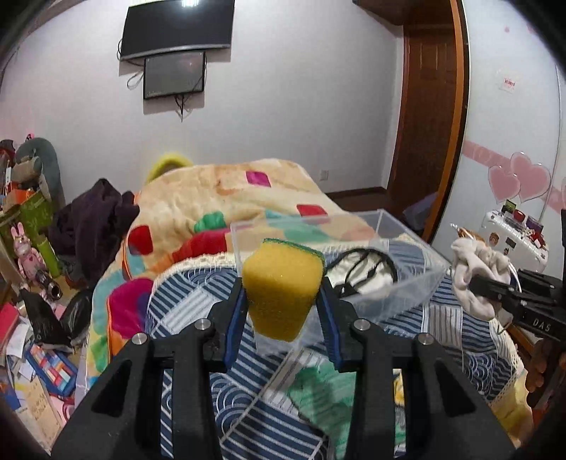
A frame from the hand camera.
I want to know how far the blue patterned bedspread @ (184, 304) is from the camera. (in centimeters) Round it. Format: JSON
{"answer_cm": 24}
Let me know the depth of the surface at (331, 82). (in centimeters) Round it. Format: JSON
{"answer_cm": 145}
Guess how far the wooden door @ (424, 117) is from the lens. (in centimeters) Round it. Format: JSON
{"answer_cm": 154}
i need the depth for the colourful blanket @ (226, 197)
(in centimeters) Round it. Format: JSON
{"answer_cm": 65}
The green knitted cloth @ (325, 389) vs the yellow sponge @ (281, 287), which is nearer the lens? Format: JSON
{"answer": "yellow sponge"}
What's the distance to the surface at (220, 357) from the camera position? (in centimeters) Round it. Format: JSON
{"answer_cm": 6}
Give the depth of the surface at (357, 304) relative to the camera. (in centimeters) Round it. Format: JSON
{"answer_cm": 19}
Is the surface at (192, 157) farther from the camera than the surface at (293, 311), or is it the other way around? Format: JSON
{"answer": "surface at (192, 157)"}
